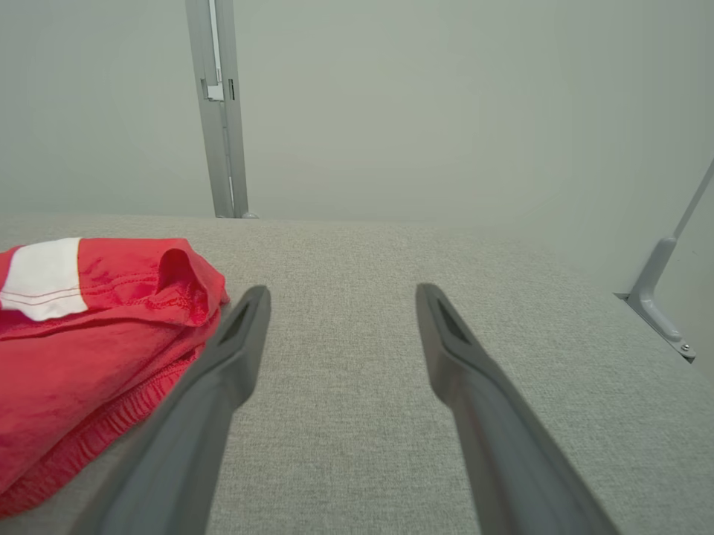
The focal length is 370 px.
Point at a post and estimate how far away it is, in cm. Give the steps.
Position in the image: (219, 105)
Edge pixels: (199, 110), (240, 106)
Size in the image = √((240 − 199)² + (110 − 106)²) = 41 px
Real size ≈ 7.6 cm
Distance = focal length × real size ÷ size in the image = 370 × 7.6 ÷ 41 = 68.6 cm
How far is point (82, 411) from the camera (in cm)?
16.8
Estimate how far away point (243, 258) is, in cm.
37.1
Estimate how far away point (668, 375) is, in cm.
27.8
